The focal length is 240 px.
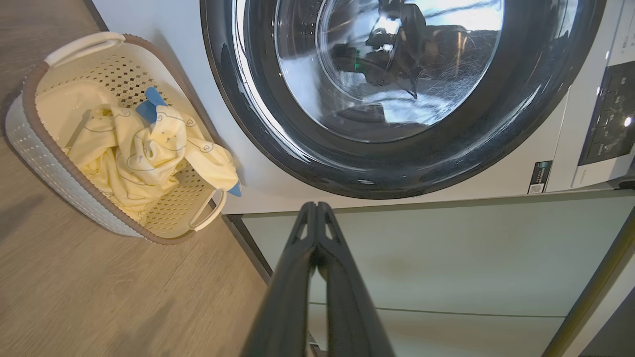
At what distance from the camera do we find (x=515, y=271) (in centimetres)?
50.3

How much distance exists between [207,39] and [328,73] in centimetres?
18.7

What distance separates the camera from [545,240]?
436 mm

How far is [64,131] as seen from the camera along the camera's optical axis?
0.347 metres

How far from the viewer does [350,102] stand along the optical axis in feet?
1.300

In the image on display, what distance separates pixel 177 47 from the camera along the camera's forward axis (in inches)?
15.99

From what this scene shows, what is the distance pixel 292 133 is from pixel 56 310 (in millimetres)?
447

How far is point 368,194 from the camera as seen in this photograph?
1.394ft

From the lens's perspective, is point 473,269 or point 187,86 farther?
point 473,269

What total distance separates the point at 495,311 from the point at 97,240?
35.09 inches

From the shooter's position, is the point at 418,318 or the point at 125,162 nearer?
the point at 125,162

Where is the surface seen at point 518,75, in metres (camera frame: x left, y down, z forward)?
(-0.263, -0.128, 0.303)

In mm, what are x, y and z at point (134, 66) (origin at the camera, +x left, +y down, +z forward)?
(292, -174, 379)

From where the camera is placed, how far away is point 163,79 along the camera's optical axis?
1.335 feet

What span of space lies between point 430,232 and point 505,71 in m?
0.318

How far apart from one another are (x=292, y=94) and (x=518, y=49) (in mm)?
314

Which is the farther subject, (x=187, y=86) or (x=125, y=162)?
(x=187, y=86)

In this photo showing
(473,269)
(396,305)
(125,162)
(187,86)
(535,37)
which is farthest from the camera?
(396,305)

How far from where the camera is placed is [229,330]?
0.658 meters

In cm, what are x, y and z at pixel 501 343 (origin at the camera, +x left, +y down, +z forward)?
(-55.2, 50.7, 68.8)

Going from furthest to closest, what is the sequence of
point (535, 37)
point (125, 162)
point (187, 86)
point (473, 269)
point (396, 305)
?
point (396, 305)
point (473, 269)
point (187, 86)
point (125, 162)
point (535, 37)

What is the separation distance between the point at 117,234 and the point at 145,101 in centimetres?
24.4

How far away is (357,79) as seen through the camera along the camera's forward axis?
0.379m
